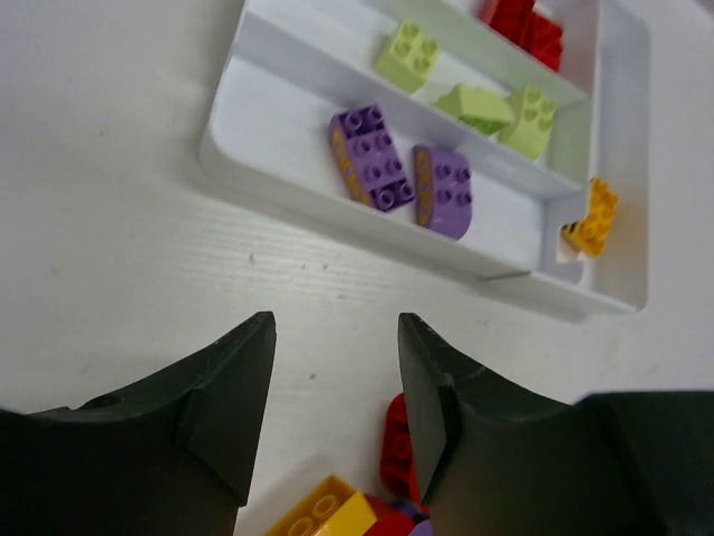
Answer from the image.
Does the orange-yellow brick near (586,235) appear on the right-hand side relative to the gripper? True or false?
Answer: true
Looking at the image, how far left or right of the fingertips is the purple lego near (365,155)? Reply in plain English.
Answer: It comes to 1.0 cm right.
how far forward must the claw go to be level with the purple lego near (365,155)
Reply in plain English.
Answer: 12.7 cm from the fingertips.
